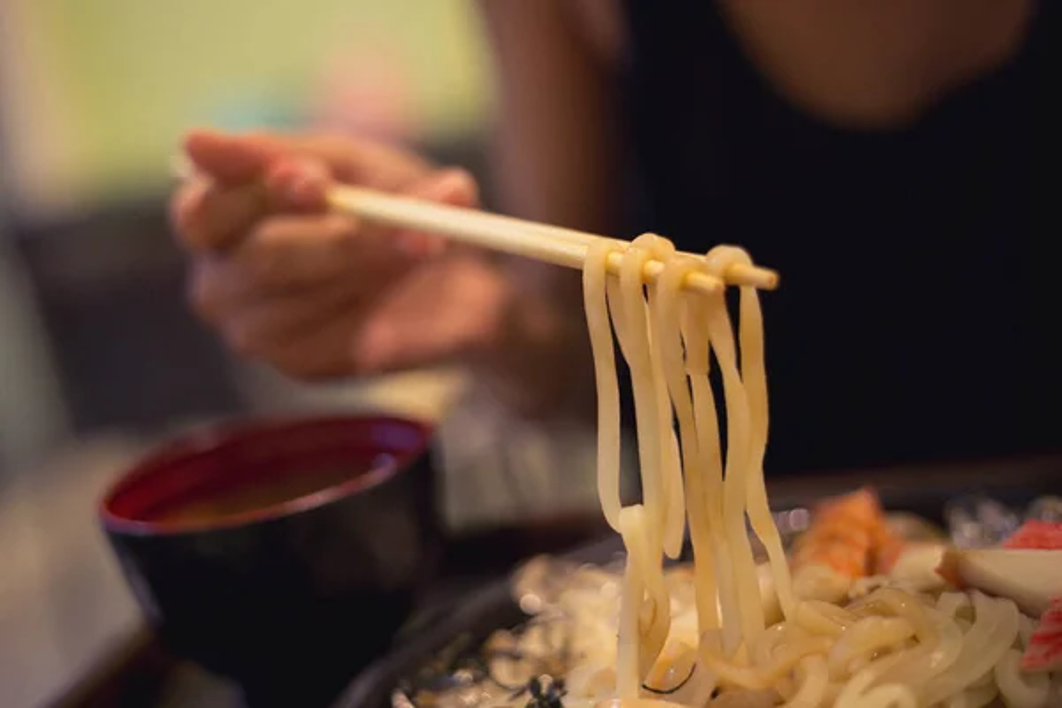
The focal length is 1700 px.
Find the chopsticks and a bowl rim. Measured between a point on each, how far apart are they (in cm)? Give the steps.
Chopsticks: at (507, 236), depth ≈ 48.9 cm
Bowl rim: at (239, 436), depth ≈ 60.2 cm
Offset across the image ≈ 11.5 cm
Depth offset = 60.2 - 48.9 = 11.3 cm
Total distance = sqrt(offset across the image^2 + depth offset^2) = sqrt(11.5^2 + 11.3^2) = 16.1 cm
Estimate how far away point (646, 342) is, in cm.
45.9
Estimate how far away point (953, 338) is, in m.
0.79
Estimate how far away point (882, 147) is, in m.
0.77
